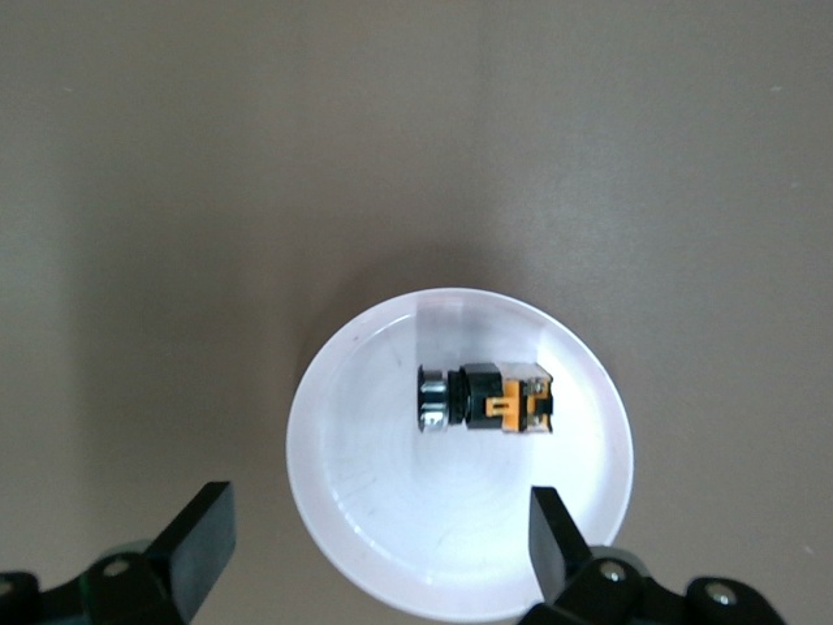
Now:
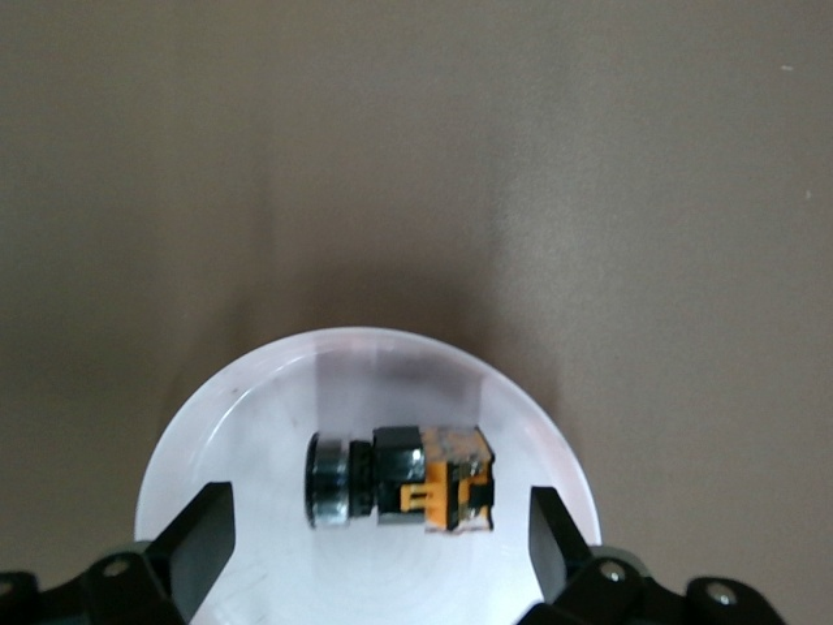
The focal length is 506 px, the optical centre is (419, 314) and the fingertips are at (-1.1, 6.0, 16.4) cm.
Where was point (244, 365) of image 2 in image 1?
[364, 319]
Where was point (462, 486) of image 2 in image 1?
[530, 399]
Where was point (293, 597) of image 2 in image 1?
[396, 494]
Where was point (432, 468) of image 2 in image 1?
[508, 386]
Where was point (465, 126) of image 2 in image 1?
[528, 139]
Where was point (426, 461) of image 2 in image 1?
[504, 381]
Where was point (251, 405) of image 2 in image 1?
[368, 350]
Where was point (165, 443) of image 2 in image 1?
[308, 377]
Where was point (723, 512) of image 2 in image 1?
[729, 432]
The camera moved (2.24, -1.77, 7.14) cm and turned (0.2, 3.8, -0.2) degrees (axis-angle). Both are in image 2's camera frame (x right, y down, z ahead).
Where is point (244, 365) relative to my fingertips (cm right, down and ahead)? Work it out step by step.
In image 1: (364, 319)
Lens distortion: small
Without the rotation = (364, 319) rotated by (-0.2, -3.8, 0.2) degrees = (330, 321)
Disparity in x = 330 - 244 = 86 px
Pixels from centre = 330 - 419 = -89 px
Depth = (focal length * move right - pixels from centre * move ahead) / disparity = (506 * 2.24 - (-89) * 7.14) / 86 = (1133.44 - (-635.46)) / 86 = 1768.9 / 86 = 20.6 cm
Right of the camera = (x - centre x) * depth / focal length = (244 - 419) * 20.6 / 506 = -7.1 cm
Down from the camera = (y - centre y) * depth / focal length = (365 - 314) * 20.6 / 506 = 2.1 cm
From the fingertips = (right, down, depth) - fingertips = (-7.1, 2.1, 20.6) - (-1.1, 6.0, 16.4) = (-6.0, -3.9, 4.2) cm
Between the fingers? no
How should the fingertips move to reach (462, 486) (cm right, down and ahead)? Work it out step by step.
In image 1: (530, 399)
Lens distortion: small
Without the rotation = (530, 399) rotated by (-0.2, -3.8, 0.2) degrees = (495, 400)
Disparity in y = 400 - 486 = -86 px
Pixels from centre = 400 - 314 = 86 px
Depth = (focal length * move down - pixels from centre * move ahead) / disparity = (506 * (-1.77) - 86 * 7.14) / (-86) = (-895.62 - 614.04) / (-86) = -1509.66 / (-86) = 17.6 cm
Right of the camera = (x - centre x) * depth / focal length = (462 - 419) * 17.6 / 506 = 1.5 cm
Down from the camera = (y - centre y) * depth / focal length = (486 - 314) * 17.6 / 506 = 6.0 cm
From the fingertips = (right, down, depth) - fingertips = (1.5, 6.0, 17.6) - (-1.1, 6.0, 16.4) = (2.6, 0.0, 1.2) cm
Between the fingers? maybe
